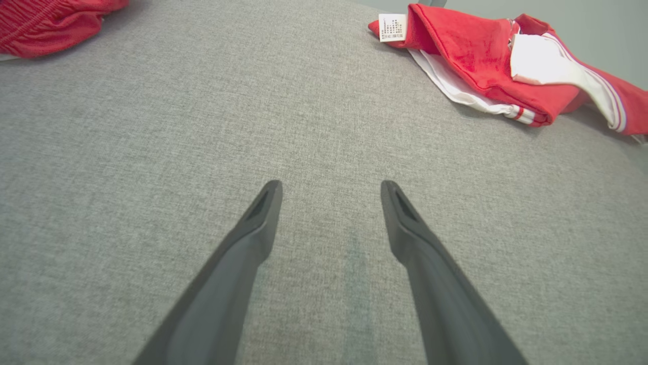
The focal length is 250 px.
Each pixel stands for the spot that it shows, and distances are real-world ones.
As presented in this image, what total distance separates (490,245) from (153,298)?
0.17 meters

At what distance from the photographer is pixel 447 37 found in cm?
20.7

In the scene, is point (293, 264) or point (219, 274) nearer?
point (219, 274)

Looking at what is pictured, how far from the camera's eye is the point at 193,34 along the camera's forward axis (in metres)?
0.19

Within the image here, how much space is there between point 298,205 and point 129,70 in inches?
5.58

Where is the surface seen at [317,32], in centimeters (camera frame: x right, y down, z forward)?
(-0.6, -13.4, 23.1)

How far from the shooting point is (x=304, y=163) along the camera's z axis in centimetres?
14.2

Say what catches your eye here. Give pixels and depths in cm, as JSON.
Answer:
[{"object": "garment", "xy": [471, 45], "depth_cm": 21.2}]

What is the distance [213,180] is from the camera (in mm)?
127

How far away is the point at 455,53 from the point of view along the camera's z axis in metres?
0.21

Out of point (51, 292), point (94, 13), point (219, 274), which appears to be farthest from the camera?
point (94, 13)

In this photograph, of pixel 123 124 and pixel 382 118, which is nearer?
pixel 123 124

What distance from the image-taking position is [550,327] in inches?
4.81

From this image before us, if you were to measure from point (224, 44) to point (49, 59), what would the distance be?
0.366ft

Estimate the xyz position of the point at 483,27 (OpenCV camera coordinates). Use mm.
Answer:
(143, -131, 215)

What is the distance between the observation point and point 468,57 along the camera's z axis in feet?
0.70

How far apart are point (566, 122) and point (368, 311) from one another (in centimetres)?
26.4

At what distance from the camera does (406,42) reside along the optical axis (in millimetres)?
221
